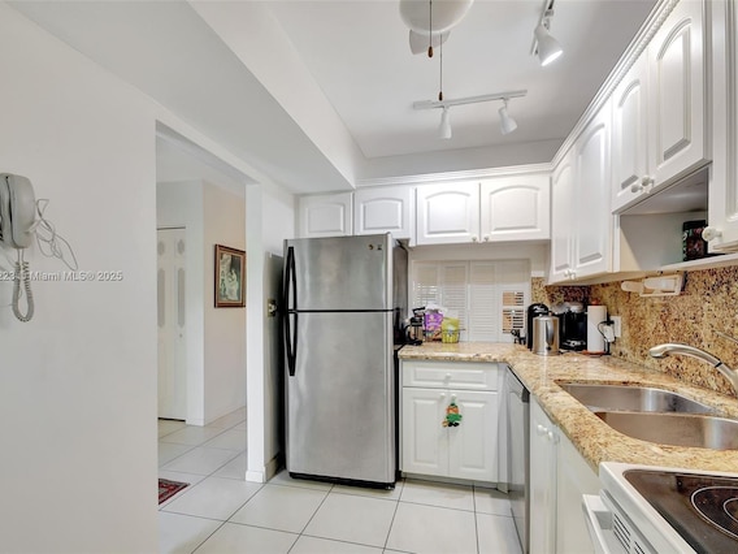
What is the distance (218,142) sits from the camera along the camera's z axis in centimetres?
194

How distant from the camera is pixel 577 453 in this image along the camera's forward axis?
1.01m

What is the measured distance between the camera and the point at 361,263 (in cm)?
233

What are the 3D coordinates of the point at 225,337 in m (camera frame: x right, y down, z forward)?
(-1.58, 0.67, 3.80)

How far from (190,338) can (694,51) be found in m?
3.94

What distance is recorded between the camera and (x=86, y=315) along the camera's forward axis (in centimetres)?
124

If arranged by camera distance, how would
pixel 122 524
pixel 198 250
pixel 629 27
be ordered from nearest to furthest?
pixel 122 524, pixel 629 27, pixel 198 250

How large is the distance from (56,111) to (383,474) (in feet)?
7.97

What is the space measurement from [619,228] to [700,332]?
0.56 meters

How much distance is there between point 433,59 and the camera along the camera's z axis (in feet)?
5.94

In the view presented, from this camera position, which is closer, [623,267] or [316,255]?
[623,267]

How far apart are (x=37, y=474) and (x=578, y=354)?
8.95 ft

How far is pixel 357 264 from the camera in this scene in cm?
233

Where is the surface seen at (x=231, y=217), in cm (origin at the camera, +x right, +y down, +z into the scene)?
(-156, -67, 395)

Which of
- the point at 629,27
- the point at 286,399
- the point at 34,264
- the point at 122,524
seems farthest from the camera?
the point at 286,399

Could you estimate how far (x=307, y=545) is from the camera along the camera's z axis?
1.78 meters

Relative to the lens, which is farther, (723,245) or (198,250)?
(198,250)

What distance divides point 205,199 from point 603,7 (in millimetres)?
3391

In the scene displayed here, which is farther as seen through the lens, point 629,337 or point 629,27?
point 629,337

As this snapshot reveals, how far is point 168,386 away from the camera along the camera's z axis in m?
3.61

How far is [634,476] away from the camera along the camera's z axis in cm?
71

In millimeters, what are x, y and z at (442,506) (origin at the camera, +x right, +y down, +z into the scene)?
(448, 1396, 2092)

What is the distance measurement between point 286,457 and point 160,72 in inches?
93.5
